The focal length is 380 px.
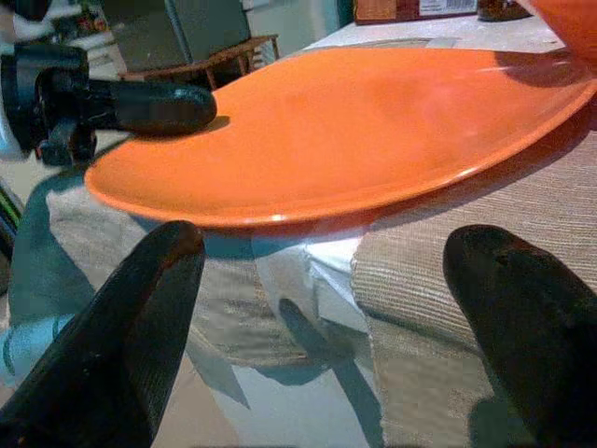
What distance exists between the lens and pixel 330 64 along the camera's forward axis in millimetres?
294

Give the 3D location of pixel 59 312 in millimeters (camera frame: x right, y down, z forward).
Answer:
(-174, 67, 273)

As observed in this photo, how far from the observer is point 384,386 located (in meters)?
0.136

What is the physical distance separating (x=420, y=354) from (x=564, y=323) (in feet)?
0.200

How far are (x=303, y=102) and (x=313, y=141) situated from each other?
0.068 meters

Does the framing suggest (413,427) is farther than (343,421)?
No

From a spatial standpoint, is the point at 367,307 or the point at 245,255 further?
the point at 245,255

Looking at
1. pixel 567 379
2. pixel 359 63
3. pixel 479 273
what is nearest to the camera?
pixel 567 379

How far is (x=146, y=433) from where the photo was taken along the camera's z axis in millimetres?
66

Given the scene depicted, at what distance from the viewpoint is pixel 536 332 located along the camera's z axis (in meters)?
0.067

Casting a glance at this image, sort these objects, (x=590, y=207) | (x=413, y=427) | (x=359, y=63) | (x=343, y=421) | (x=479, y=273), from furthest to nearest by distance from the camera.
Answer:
1. (x=359, y=63)
2. (x=343, y=421)
3. (x=413, y=427)
4. (x=590, y=207)
5. (x=479, y=273)

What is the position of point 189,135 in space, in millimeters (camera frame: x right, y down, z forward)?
(-67, -52, 230)

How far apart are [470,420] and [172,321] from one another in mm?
104

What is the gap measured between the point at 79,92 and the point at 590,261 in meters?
0.230

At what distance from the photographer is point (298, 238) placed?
136 millimetres

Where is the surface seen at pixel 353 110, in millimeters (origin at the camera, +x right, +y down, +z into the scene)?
(32, -66, 226)

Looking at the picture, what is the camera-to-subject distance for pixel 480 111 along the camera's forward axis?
0.175 m

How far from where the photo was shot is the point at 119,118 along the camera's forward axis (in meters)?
0.211

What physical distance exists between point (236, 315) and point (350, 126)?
116mm

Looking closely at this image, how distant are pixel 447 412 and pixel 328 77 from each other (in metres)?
0.234

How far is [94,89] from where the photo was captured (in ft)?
0.660

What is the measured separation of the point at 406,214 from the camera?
13.4 cm
